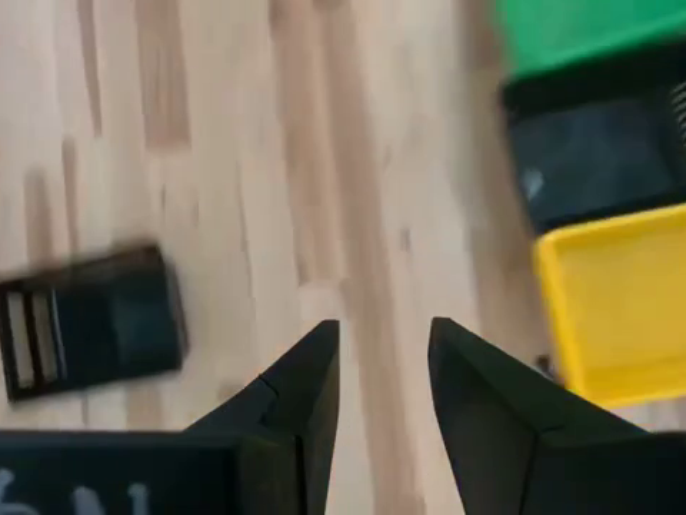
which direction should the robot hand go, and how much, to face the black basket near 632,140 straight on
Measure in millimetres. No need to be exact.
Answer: Right: 215 millimetres, then up: 15 millimetres
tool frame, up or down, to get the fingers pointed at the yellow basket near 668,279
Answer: Down
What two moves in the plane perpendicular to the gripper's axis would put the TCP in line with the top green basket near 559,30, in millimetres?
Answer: Right: 161 millimetres, then up: 96 millimetres
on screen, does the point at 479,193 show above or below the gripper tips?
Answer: Above
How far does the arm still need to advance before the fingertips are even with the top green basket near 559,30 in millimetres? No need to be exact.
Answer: 310 millimetres
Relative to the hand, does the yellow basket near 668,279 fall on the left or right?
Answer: Right
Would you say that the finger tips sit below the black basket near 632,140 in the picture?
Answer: Yes
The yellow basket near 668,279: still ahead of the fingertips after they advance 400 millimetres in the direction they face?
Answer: No
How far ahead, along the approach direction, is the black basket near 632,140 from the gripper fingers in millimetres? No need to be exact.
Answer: 273 millimetres
